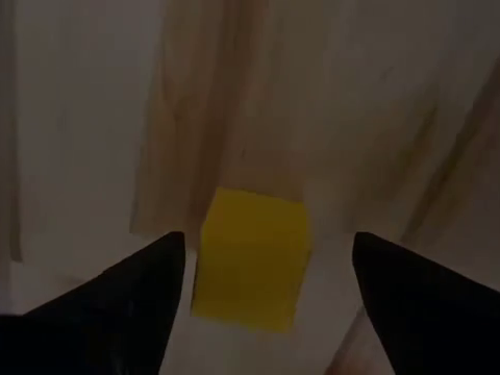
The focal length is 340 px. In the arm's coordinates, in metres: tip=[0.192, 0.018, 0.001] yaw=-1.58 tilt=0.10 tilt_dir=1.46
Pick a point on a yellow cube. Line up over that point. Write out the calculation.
Yellow cube: pixel (251, 257)
Spot straight below the gripper: (273, 249)
Offset right in the image: about -0.006 m
Offset up in the image: about 0.009 m (as if seen from straight overhead; perspective puts the point's pixel below the landing spot)
Image right, in the arm's axes = (cos(yaw), sin(yaw)) = (cos(-1.58), sin(-1.58)) = (-0.009, -1.000)
Image up, in the arm's axes = (-sin(yaw), cos(yaw)) = (1.000, -0.009)
Move = offset right * image right + offset up * image up = -0.006 * (-0.009, -1.000) + 0.009 * (1.000, -0.009) = (0.009, 0.006) m
Target = tip + move = (0.192, 0.018) + (0.009, 0.006) = (0.201, 0.024) m
Distance to move = sqrt(0.009^2 + 0.006^2) = 0.011 m
Already lined up (within 0.02 m)? 0.011 < 0.02, so yes
